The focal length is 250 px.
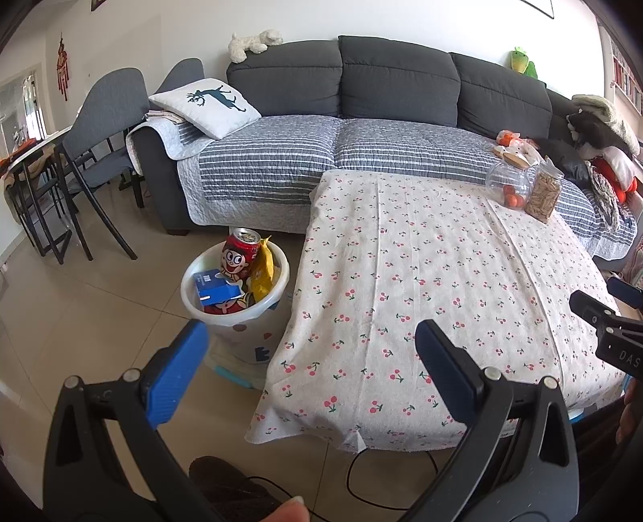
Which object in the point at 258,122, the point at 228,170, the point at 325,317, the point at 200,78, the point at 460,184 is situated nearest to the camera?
the point at 325,317

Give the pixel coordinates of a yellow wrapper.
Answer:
(261, 273)

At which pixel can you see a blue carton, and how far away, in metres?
(215, 289), 0.352 metres

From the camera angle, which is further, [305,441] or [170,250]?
[170,250]

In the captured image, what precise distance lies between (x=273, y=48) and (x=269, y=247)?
3.746 ft

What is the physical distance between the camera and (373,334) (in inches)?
10.97

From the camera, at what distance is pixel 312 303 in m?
0.33

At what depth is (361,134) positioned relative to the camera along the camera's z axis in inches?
29.77

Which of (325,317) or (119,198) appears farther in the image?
(119,198)

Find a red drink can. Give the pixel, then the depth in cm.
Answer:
(240, 257), 38.7 cm

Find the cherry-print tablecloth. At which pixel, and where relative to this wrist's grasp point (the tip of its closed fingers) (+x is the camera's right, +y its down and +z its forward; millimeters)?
(434, 289), offset (180, 18, 195)

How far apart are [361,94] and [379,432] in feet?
3.88

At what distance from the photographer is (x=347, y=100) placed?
0.98 metres

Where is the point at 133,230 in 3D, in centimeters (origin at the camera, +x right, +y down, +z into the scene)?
(-97.2, -12.3, 109.9)

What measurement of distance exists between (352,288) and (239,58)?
1.27 metres

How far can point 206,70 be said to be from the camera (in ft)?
3.65

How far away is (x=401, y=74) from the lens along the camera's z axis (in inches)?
34.01

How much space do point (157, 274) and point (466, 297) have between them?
0.98m

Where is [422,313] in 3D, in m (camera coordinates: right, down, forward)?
(0.148, 0.080, 0.297)

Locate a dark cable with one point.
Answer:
[348, 478]

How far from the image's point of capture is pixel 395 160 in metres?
0.64

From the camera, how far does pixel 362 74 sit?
2.980 feet

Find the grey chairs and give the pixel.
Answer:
[101,133]
